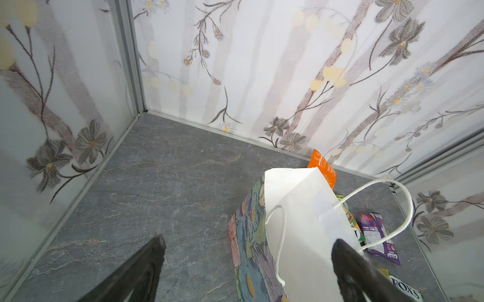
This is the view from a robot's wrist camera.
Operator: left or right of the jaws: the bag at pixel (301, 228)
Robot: right
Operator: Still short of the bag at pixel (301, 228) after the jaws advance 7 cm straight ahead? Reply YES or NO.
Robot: YES
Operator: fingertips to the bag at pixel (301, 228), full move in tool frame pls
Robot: right: 10.6 cm, down: 18.2 cm, forward: 16.1 cm
